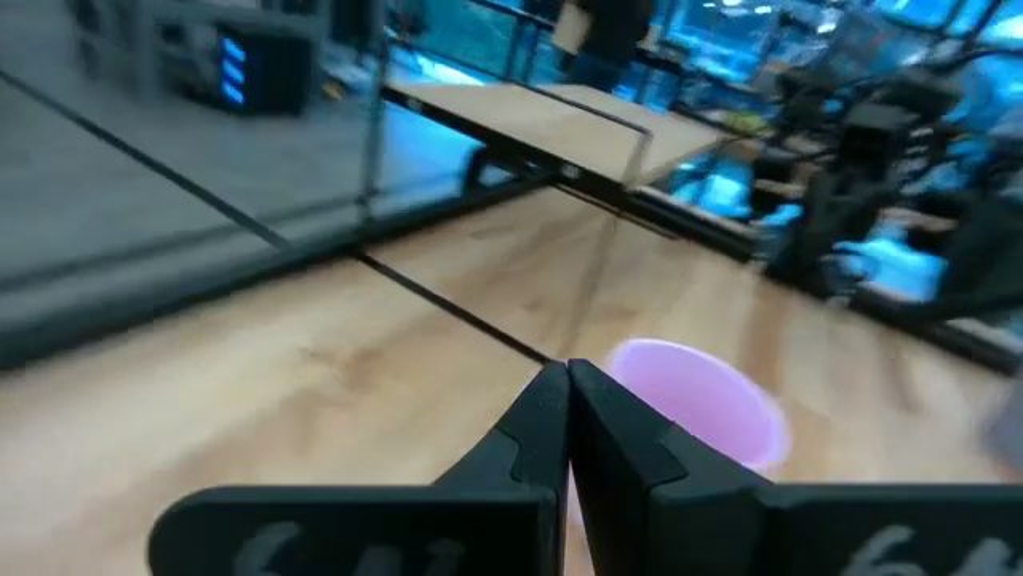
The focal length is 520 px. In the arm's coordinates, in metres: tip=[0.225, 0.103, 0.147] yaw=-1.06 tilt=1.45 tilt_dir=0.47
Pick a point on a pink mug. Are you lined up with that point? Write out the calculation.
Pink mug: at (702, 407)
Where the gripper would land, going straight down: below the image
Error right in the image ≈ 0.123 m
Error up in the image ≈ 0.137 m
Image right, in the arm's axes = (cos(yaw), sin(yaw)) = (cos(-1.06), sin(-1.06)) = (0.489, -0.872)
Image up, in the arm's axes = (-sin(yaw), cos(yaw)) = (0.872, 0.489)
Move = error right × image right + error up × image up = 0.123 × (0.489, -0.872) + 0.137 × (0.872, 0.489) = (0.180, -0.040) m
Goal = tip + move = (0.225, 0.103) + (0.180, -0.040) = (0.405, 0.063) m
Distance to move = √(0.180² + (-0.040)²) = 0.184 m
Lined up (within 0.02 m)? 0.184 ≥ 0.02, so no
